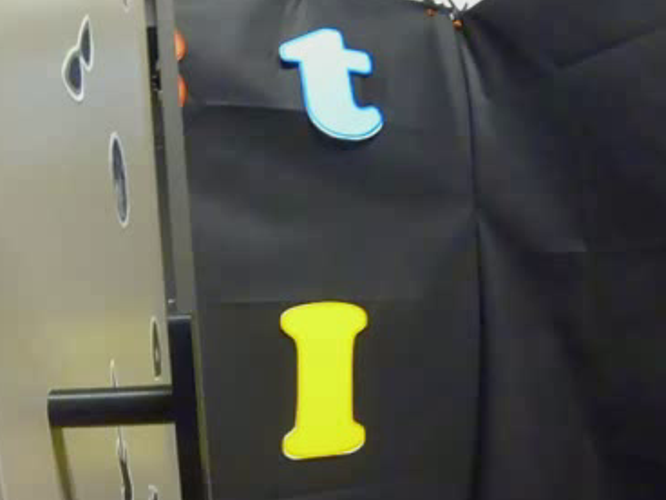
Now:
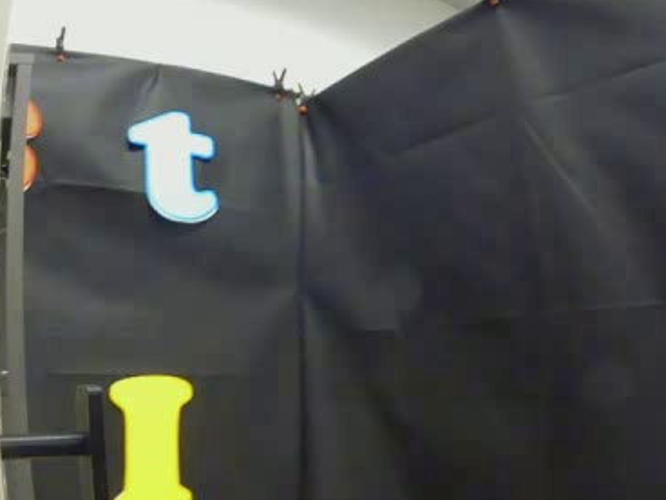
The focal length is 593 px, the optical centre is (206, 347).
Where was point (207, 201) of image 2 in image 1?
[370, 118]
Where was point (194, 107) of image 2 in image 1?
[344, 23]
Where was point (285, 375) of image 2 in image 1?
[464, 303]
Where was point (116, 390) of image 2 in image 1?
[287, 318]
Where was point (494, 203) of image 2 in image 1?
out of view
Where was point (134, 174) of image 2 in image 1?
[291, 92]
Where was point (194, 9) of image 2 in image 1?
out of view
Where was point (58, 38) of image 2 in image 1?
out of view
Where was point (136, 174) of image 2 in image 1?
[293, 92]
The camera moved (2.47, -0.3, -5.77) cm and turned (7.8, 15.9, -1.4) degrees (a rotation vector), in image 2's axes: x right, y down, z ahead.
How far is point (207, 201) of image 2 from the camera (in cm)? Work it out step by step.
Match in image 1: (370, 118)
Lens distortion: too large to triangulate
Estimated depth ≈ 122.2 cm
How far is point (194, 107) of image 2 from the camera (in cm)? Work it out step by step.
Match in image 1: (344, 23)
Lens distortion: too large to triangulate
Estimated depth ≈ 122.8 cm
